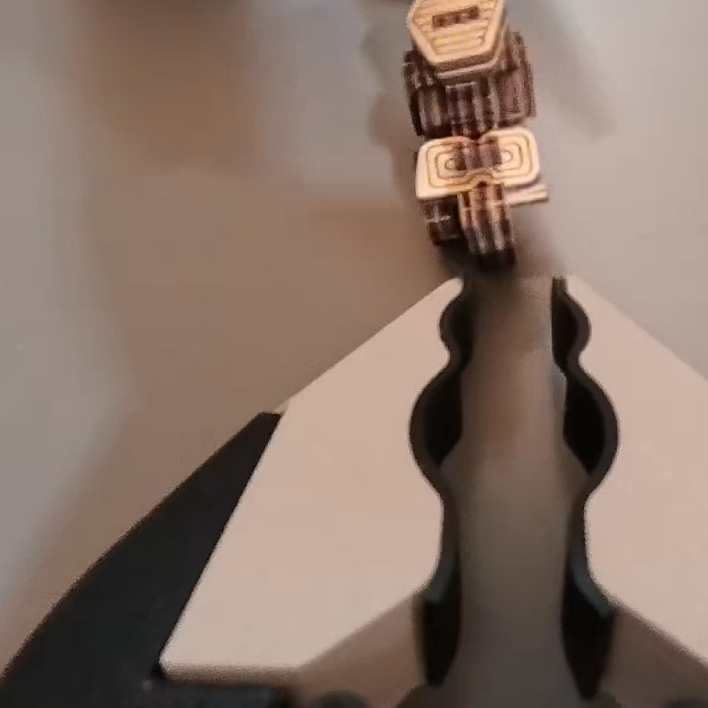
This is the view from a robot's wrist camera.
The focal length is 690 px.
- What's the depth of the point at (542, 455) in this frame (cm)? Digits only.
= 14.2
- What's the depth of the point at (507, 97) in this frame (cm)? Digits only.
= 13.4
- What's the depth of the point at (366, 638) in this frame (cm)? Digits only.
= 6.8
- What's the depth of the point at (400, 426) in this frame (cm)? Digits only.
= 9.3
